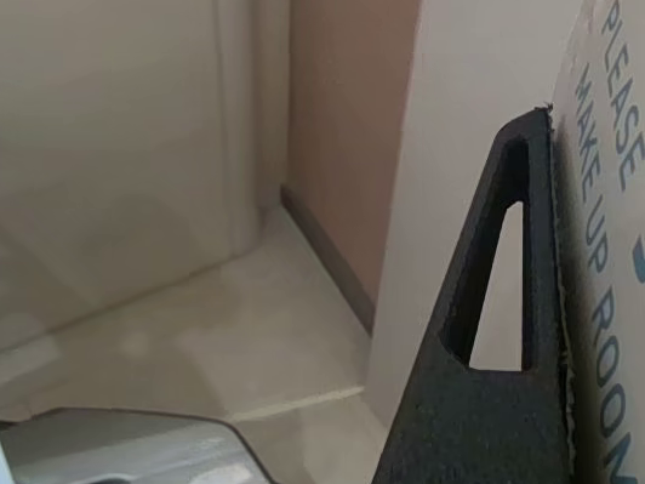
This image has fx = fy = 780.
Guess how far the surface at (11, 113) is from the lens.
Answer:
84.6 centimetres or so.
Say which is nearer to the lens: the surface at (480, 50) or the surface at (112, 108).
Answer:
The surface at (480, 50) is nearer the lens.
I'd like the distance from the camera to the surface at (289, 262).
Answer:
The surface at (289, 262) sits about 115.9 centimetres away.
Work out how far the surface at (228, 178) is from the camera's viewpoint.
Answer:
The camera is 107.2 centimetres from the surface at (228, 178).
Tell me how far into the scene the surface at (68, 368) sits, measured from the camera.
Answer:
It's roughly 107.9 centimetres from the lens.
Can you estimate how far the surface at (68, 368) is from the surface at (289, 262)?
Answer:
Somewhere around 30.1 centimetres.
What's the as-the-crow-flies distance from the surface at (112, 108) to the surface at (480, 50)?
Answer:
About 50.7 centimetres, straight-line.
